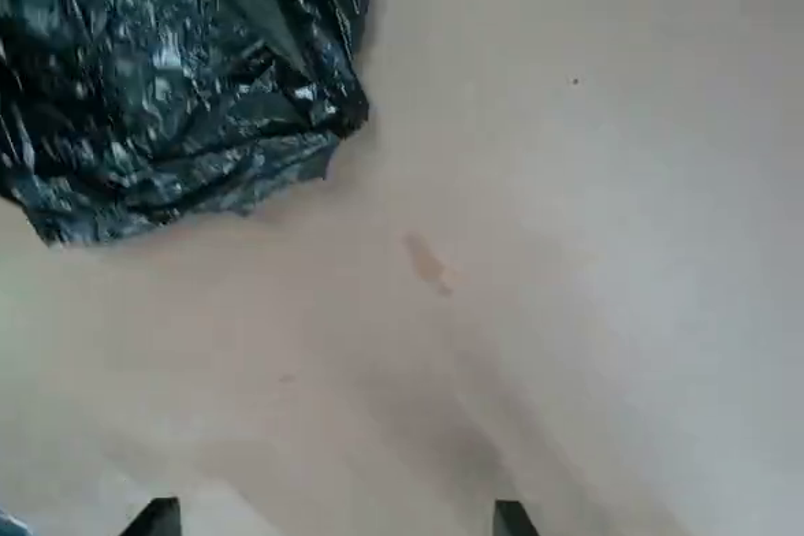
[INFO] the black bag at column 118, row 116 approach depth from the gripper tips: 32.5 cm
[INFO] the black bag left-right relation to gripper: left
